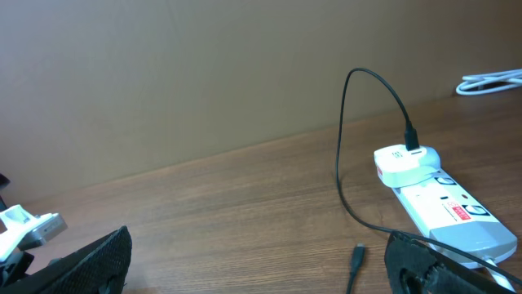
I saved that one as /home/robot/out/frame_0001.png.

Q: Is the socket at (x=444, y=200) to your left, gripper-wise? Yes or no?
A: No
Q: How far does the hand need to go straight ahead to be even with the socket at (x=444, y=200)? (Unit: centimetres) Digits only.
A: 16.5
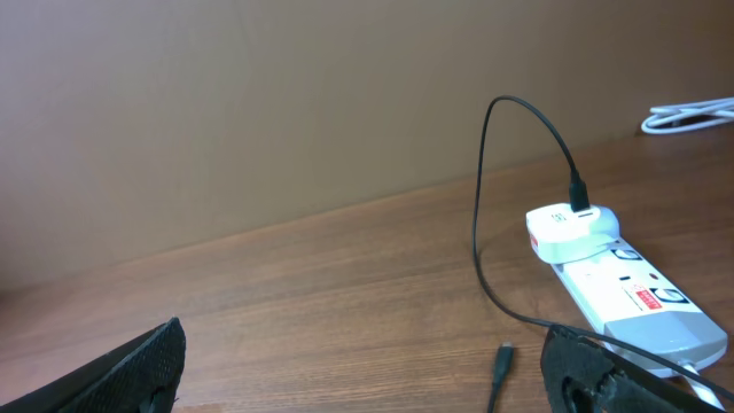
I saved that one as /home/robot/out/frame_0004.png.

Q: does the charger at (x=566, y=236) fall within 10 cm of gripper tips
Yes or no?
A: No
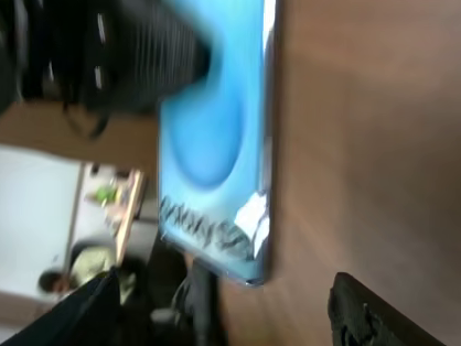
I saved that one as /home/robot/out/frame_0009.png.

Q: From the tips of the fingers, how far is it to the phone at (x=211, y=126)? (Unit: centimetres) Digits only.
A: 5.5
